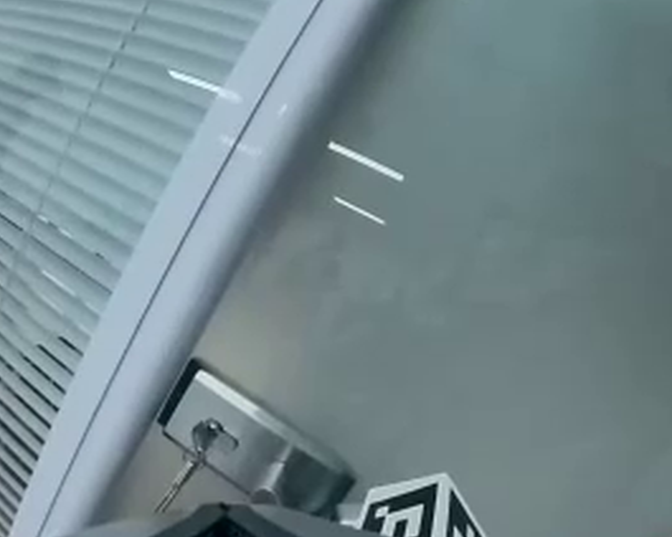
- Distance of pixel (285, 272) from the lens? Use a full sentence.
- The camera sees pixel (285, 272) at a depth of 0.272 m.
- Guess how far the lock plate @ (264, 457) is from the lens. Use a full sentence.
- The z-distance from the camera to the lock plate @ (264, 457) is 0.251 m.
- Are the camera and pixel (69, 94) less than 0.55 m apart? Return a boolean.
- True
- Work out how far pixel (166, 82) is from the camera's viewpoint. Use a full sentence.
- Pixel (166, 82) has a depth from the camera of 0.255 m.
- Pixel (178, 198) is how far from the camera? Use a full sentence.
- From the viewpoint of this photo, pixel (178, 198) is 0.235 m away.
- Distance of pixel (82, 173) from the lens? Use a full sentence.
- Measured from the camera, pixel (82, 173) is 0.253 m away.
